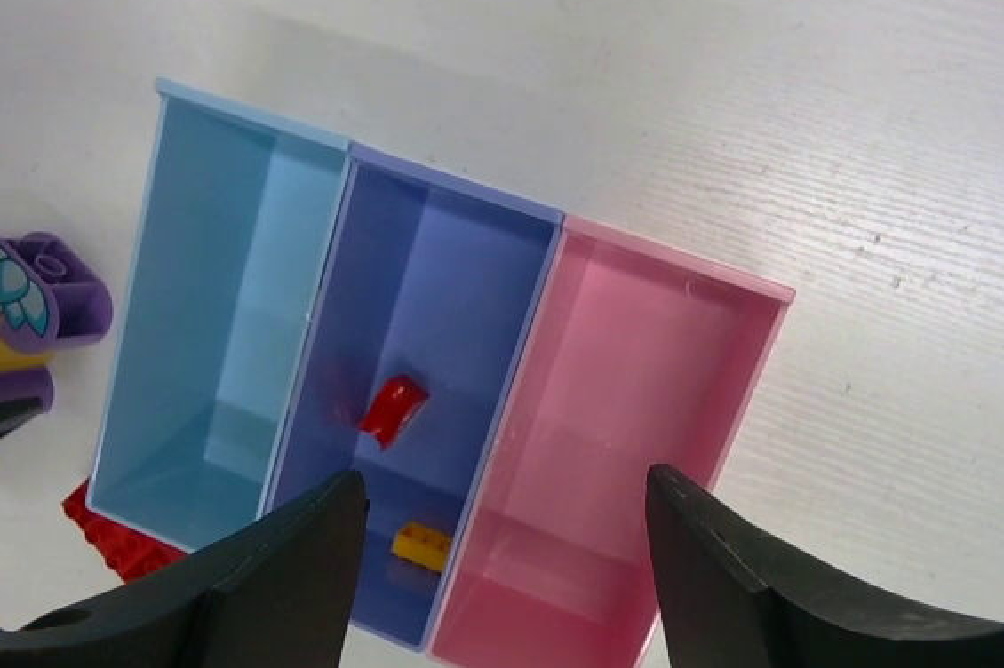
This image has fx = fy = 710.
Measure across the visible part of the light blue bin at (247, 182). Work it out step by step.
True span ≈ 16.5 cm
Edges: (182, 546), (255, 110)
Apparent span = √((255 − 182)² + (546 − 110)²) = 442 px
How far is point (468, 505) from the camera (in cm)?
24.4
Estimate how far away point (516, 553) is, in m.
0.32
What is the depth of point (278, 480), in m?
0.26
